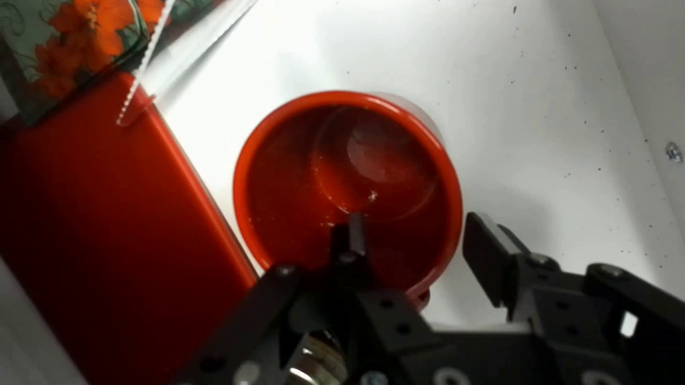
Operator: The spot at (187, 63) closer than 50 cm to the lens? Reply YES or NO.
Robot: YES
Operator: The spot at (303, 340) closer than 28 cm to the lens? Reply YES or NO.
Robot: YES
Operator: The spot at (71, 247) closer than 10 cm to the lens? Reply YES or NO.
Robot: NO
Operator: The spot at (482, 95) closer than 32 cm to the lens? Reply YES or NO.
Robot: YES
Operator: The spot at (390, 302) closer than 4 cm to the lens? Reply YES or NO.
Robot: NO
Operator: The spot at (201, 48) closer than 10 cm to the lens? Reply YES or NO.
Robot: NO
Operator: Please compute the straight-line distance between the spot at (303, 340) and the spot at (187, 63). Answer in centimeters.
Robot: roughly 19.0 cm
